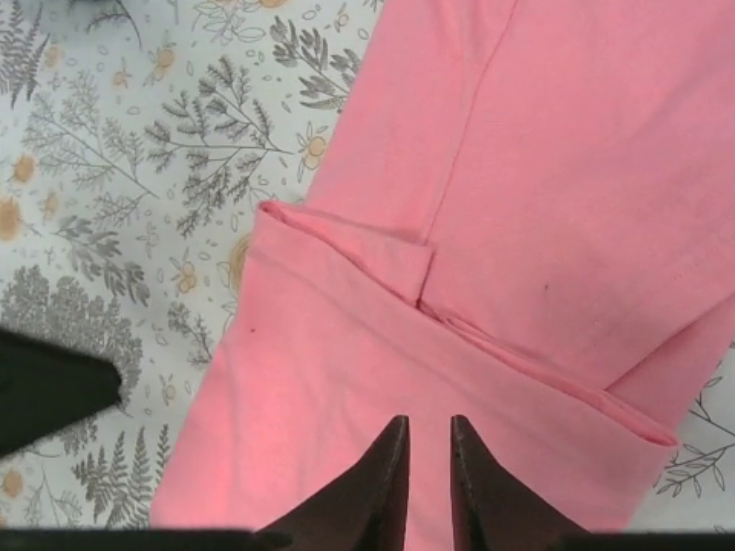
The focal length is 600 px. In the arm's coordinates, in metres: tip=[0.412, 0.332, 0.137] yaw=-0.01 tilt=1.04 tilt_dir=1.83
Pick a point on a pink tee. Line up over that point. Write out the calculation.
Pink tee: at (578, 169)
Spot straight below the gripper: (539, 423)
Error right in the picture ~ 0.017 m
Error up in the picture ~ 0.107 m
Picture right, in the arm's axes = (cos(yaw), sin(yaw)) = (cos(-0.01), sin(-0.01)) = (1.000, -0.010)
Picture up, in the arm's axes = (-sin(yaw), cos(yaw)) = (0.010, 1.000)
Move = error right * picture right + error up * picture up = 0.017 * (1.000, -0.010) + 0.107 * (0.010, 1.000) = (0.018, 0.107) m
New position = tip + move = (0.412, 0.332) + (0.018, 0.107) = (0.430, 0.439) m
Distance to move = sqrt(0.018**2 + 0.107**2) = 0.109 m
Lined up before the move (within 0.02 m)? 0.109 >= 0.02, so no
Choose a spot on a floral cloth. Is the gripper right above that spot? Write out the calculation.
Floral cloth: at (121, 130)
Spot straight below the gripper: (539, 423)
Error right in the picture ~ -0.270 m
Error up in the picture ~ 0.183 m
Picture right, in the arm's axes = (cos(yaw), sin(yaw)) = (cos(-0.01), sin(-0.01)) = (1.000, -0.010)
Picture up, in the arm's axes = (-sin(yaw), cos(yaw)) = (0.010, 1.000)
Move = error right * picture right + error up * picture up = -0.270 * (1.000, -0.010) + 0.183 * (0.010, 1.000) = (-0.268, 0.186) m
New position = tip + move = (0.412, 0.332) + (-0.268, 0.186) = (0.144, 0.518) m
Distance to move = sqrt((-0.268)**2 + 0.186**2) = 0.326 m
Lined up (within 0.02 m)? 0.326 >= 0.02, so no
